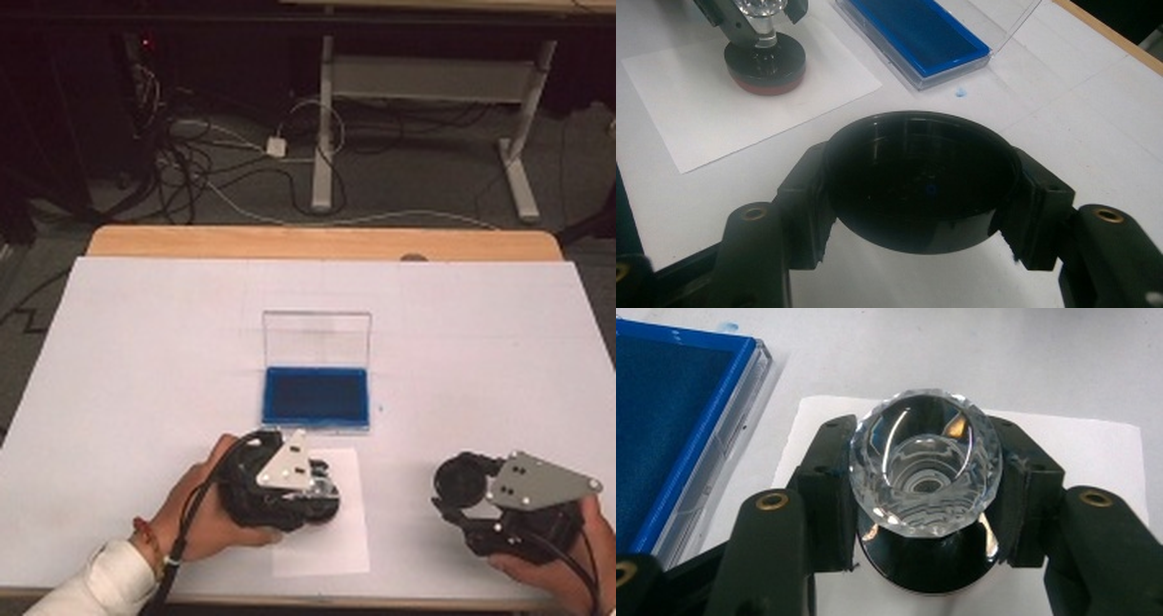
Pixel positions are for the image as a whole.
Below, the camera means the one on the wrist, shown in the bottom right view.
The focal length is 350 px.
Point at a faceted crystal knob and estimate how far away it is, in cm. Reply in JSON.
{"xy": [925, 462], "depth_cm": 9.8}
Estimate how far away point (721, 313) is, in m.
0.190
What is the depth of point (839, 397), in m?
0.161
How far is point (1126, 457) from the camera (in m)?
0.136
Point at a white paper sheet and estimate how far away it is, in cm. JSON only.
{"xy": [1073, 452], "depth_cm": 13.9}
